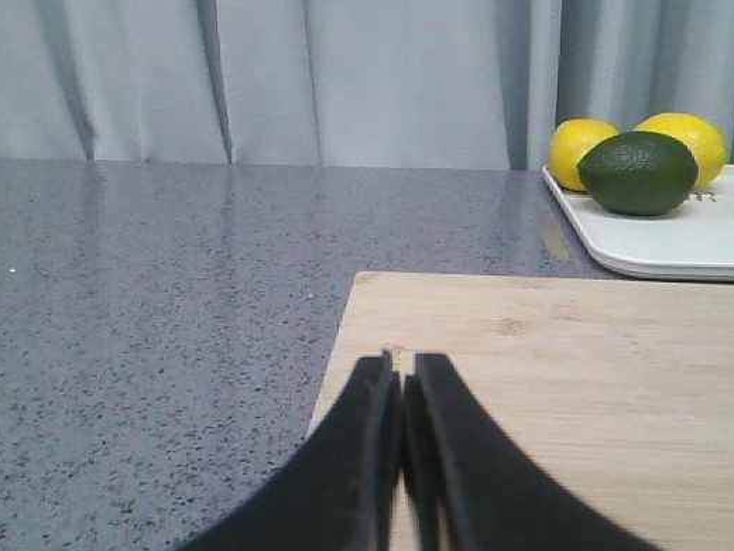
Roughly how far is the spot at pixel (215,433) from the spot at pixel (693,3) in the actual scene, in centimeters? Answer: 62.3
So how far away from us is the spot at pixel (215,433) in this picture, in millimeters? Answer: 282
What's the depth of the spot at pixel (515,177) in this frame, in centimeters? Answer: 66.0
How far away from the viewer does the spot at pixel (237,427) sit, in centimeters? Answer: 28.5
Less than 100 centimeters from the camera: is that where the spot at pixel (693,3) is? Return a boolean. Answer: true
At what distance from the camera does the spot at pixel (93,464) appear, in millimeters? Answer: 266
